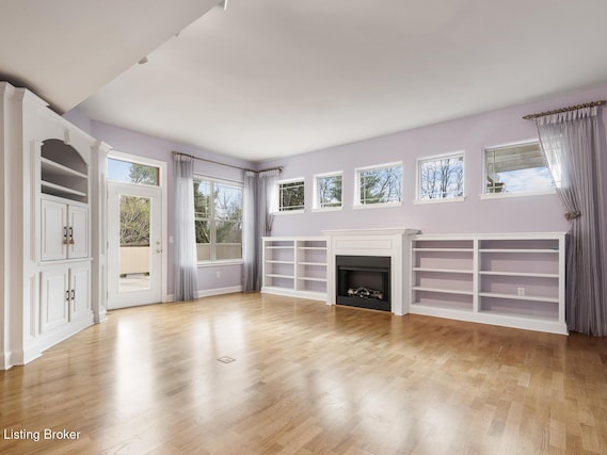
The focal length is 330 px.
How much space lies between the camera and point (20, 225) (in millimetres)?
3065

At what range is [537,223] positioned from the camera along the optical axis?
4.41 metres

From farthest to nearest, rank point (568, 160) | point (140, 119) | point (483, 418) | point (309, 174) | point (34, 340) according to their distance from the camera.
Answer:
1. point (309, 174)
2. point (140, 119)
3. point (568, 160)
4. point (34, 340)
5. point (483, 418)

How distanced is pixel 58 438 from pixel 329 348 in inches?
89.1

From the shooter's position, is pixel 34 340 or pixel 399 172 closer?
pixel 34 340

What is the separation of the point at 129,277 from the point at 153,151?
222 cm

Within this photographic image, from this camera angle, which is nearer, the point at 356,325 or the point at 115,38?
the point at 115,38

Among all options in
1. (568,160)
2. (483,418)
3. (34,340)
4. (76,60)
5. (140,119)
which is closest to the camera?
(483,418)

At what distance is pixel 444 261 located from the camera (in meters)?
5.12

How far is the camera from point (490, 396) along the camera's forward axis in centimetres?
238

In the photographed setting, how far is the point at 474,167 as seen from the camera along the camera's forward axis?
4942 millimetres

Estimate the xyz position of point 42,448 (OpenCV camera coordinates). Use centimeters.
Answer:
(-139, 118, 178)

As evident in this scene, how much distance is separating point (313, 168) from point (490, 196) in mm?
3323

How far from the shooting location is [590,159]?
4.01 m

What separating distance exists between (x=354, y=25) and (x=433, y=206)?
3.28 metres

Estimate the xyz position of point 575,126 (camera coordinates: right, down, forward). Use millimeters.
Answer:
(3335, -1244, 4122)

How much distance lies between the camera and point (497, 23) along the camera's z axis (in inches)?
111

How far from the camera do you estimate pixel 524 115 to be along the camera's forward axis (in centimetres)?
452

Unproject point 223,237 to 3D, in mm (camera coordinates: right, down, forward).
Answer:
(-1722, 205, 7195)

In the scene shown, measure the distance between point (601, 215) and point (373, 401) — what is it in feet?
12.2

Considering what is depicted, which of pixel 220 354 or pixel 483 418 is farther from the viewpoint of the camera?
pixel 220 354

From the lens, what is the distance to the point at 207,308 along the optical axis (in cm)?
545

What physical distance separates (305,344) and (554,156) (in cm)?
390
